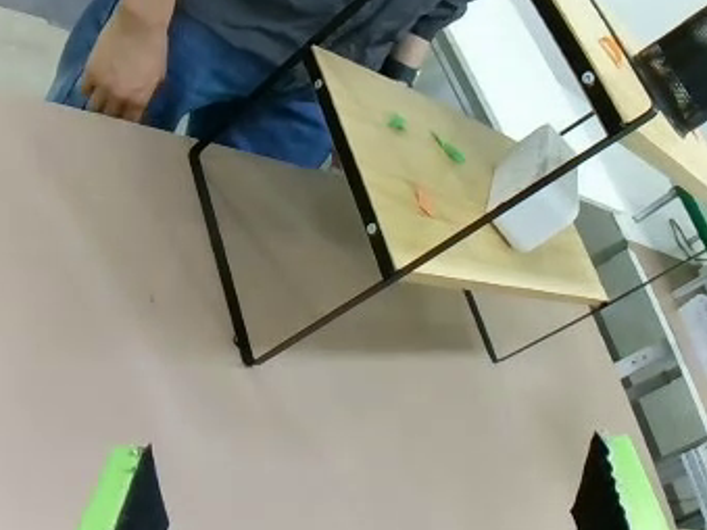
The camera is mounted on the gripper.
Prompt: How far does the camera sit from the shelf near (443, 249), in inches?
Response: Its depth is about 20.1 in.

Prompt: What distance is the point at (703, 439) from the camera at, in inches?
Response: Maybe 60.0 in.

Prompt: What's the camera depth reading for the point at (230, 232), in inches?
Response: Around 26.6 in.

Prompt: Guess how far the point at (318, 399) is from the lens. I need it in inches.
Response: Maybe 25.3 in.

